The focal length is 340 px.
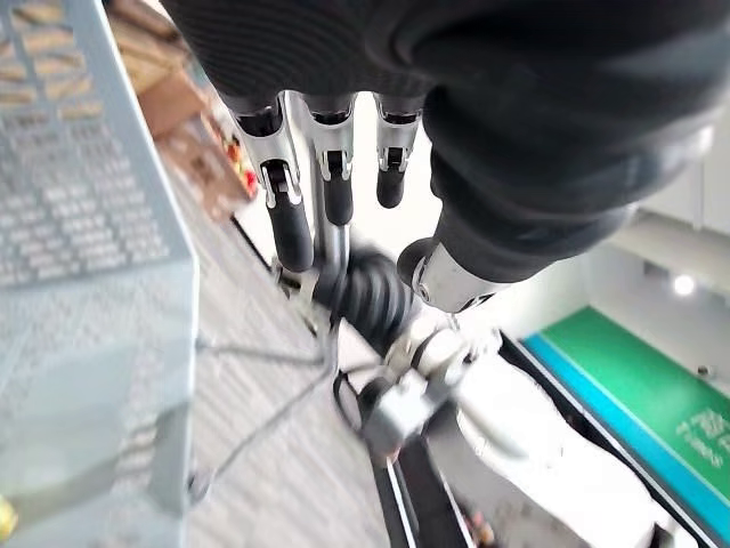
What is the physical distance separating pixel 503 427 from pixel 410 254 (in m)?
0.143

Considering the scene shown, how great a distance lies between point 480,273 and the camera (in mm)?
123

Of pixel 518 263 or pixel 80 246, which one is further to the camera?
pixel 80 246

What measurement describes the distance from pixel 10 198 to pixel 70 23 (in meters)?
0.132

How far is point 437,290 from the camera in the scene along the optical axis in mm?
157

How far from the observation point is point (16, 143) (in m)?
0.234

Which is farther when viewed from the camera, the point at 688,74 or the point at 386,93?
the point at 386,93

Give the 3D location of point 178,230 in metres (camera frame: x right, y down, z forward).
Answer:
(-0.182, -0.051, 0.320)

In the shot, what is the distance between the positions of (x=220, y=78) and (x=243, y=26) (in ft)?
0.064

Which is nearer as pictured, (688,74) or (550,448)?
(688,74)

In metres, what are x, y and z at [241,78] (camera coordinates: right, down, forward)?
(-0.030, -0.047, 0.079)

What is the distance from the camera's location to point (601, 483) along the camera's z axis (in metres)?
0.217

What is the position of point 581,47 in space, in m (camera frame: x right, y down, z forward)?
(0.027, -0.031, 0.045)

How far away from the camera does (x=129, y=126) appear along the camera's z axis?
256mm

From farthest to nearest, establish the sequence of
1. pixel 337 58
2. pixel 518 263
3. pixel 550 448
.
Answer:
pixel 550 448
pixel 518 263
pixel 337 58

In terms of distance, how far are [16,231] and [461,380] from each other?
0.358m

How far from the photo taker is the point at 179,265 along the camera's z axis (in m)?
0.336

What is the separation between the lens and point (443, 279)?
0.488 ft

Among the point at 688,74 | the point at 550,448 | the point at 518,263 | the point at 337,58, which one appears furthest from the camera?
the point at 550,448

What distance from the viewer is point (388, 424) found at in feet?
0.792

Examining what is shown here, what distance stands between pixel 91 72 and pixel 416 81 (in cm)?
26.7

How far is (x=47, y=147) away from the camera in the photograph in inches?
9.58
